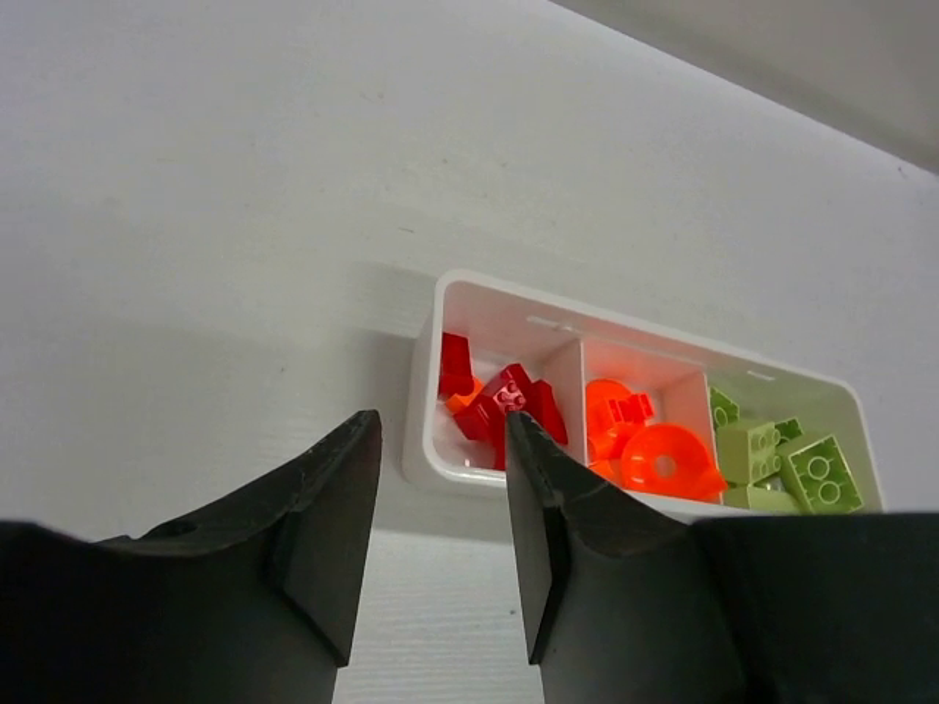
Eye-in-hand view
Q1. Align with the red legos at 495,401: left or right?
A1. right

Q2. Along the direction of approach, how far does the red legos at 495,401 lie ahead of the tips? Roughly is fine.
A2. 3 in

